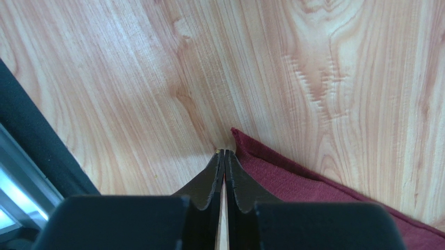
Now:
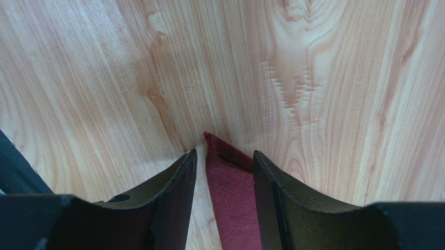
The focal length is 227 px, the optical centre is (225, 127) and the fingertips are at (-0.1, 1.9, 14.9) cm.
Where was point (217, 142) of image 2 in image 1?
[245, 139]
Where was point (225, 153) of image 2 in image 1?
[254, 151]
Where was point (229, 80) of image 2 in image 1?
[252, 76]
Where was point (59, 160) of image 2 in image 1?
[103, 161]
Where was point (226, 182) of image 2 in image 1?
[257, 179]
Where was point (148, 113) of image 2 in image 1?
[178, 113]
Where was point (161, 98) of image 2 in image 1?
[189, 98]
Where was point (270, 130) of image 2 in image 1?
[298, 125]
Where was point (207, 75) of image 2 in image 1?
[231, 73]
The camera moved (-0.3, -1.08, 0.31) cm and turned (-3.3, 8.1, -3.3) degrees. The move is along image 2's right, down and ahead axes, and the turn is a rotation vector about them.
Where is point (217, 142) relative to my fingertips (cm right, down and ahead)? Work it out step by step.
Match in image 1: (245, 139)
Lens distortion: small
Corrected for the turn = (245, 139) rotated by (3.3, -8.1, 3.3) degrees = (213, 126)
Shift in y = 126 − 142 = -16 px
Pixels from centre = 126 − 127 = -1 px
Depth = (focal length × move down − pixels from centre × move ahead) ÷ shift = (227 × (-1.08) − (-1) × 0.31) ÷ (-16) = (-245.16 − (-0.31)) ÷ (-16) = -244.85 ÷ (-16) = 15.3 cm
Right of the camera = (x − centre x) × depth ÷ focal length = (217 − 225) × 15.3 ÷ 227 = -0.5 cm
Down from the camera = (y − centre y) × depth ÷ focal length = (142 − 127) × 15.3 ÷ 227 = 1.0 cm
From the fingertips = (right, down, depth) − fingertips = (-0.5, 1.0, 15.3) − (-0.1, 1.9, 14.9) = (-0.4, -0.9, 0.4) cm
Is that point where the fingertips would close? maybe
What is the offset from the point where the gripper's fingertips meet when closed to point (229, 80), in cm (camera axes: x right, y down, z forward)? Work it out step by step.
Match in image 1: (252, 76)
Lens distortion: small
Corrected for the turn = (252, 76) rotated by (3.3, -8.1, 3.3) degrees = (223, 63)
Shift in y = 63 − 80 = -17 px
Pixels from centre = 63 − 127 = -64 px
Depth = (focal length × move down − pixels from centre × move ahead) ÷ shift = (227 × (-1.08) − (-64) × 0.31) ÷ (-17) = (-245.16 − (-19.84)) ÷ (-17) = -225.32 ÷ (-17) = 13.3 cm
Right of the camera = (x − centre x) × depth ÷ focal length = (229 − 225) × 13.3 ÷ 227 = 0.2 cm
Down from the camera = (y − centre y) × depth ÷ focal length = (80 − 127) × 13.3 ÷ 227 = -2.8 cm
From the fingertips = (right, down, depth) − fingertips = (0.2, -2.8, 13.3) − (-0.1, 1.9, 14.9) = (0.3, -4.7, -1.6) cm
Is that point where the fingertips would close? no
